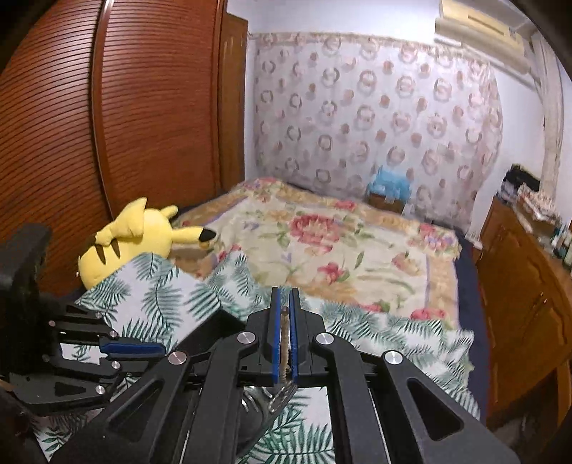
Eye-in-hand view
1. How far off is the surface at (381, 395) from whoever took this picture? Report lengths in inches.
The depth is 2.3 in.
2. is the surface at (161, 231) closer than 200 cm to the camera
Yes
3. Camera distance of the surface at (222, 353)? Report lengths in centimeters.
Close to 6.9 cm.
